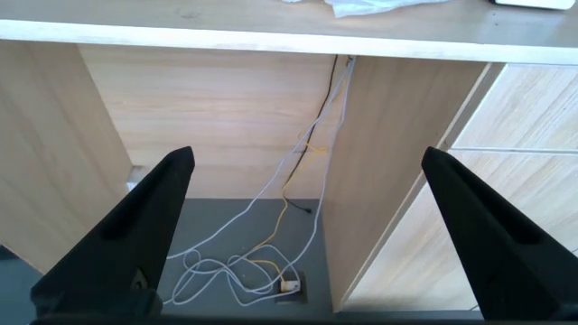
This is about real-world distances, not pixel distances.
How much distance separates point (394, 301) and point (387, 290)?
9.9cm

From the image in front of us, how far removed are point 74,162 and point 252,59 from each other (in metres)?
0.560

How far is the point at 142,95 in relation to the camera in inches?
36.11

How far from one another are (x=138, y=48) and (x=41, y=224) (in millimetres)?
503

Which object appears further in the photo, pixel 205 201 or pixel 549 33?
pixel 205 201

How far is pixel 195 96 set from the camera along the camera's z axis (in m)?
0.925

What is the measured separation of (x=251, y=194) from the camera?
4.249ft

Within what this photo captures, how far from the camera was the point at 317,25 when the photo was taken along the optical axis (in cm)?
29.5

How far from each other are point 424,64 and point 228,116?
65.2 centimetres

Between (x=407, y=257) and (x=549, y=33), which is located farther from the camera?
(x=407, y=257)

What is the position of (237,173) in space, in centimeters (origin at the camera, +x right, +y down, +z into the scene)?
(-21.6, 2.2, 119.7)

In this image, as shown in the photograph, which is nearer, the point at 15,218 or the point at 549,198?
the point at 549,198

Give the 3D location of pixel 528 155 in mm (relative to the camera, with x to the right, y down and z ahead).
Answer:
(330, -18, 421)

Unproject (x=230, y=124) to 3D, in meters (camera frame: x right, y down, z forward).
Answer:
(-0.207, -0.149, 1.011)

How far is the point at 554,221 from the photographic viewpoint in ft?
1.852

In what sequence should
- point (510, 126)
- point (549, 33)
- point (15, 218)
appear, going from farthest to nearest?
point (15, 218) → point (510, 126) → point (549, 33)

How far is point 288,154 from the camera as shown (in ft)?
3.689

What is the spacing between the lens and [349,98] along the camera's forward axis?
0.873 meters

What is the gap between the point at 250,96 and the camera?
93.1 cm

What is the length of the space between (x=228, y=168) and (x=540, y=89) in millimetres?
991

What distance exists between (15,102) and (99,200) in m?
0.384

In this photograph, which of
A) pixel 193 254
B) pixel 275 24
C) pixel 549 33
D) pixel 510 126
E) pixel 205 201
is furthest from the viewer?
pixel 205 201

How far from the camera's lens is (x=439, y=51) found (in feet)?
0.966
